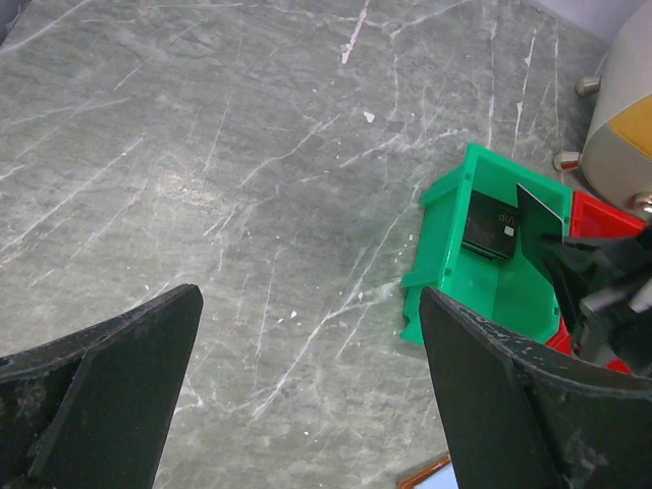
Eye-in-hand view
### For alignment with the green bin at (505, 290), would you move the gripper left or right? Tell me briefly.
Right!

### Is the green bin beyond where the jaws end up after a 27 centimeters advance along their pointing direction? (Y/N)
N

